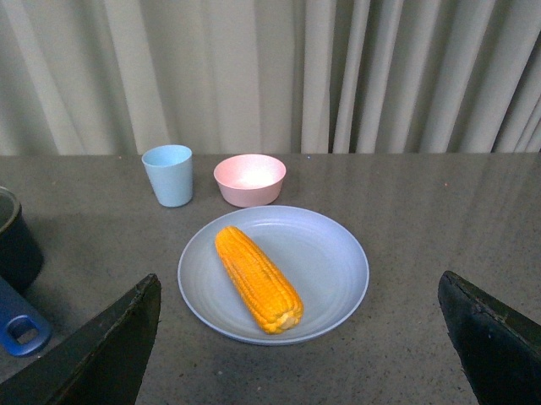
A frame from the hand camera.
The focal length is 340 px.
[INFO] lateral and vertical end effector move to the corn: left 0.4 inches, then down 7.0 inches
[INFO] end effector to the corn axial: 6.8 inches
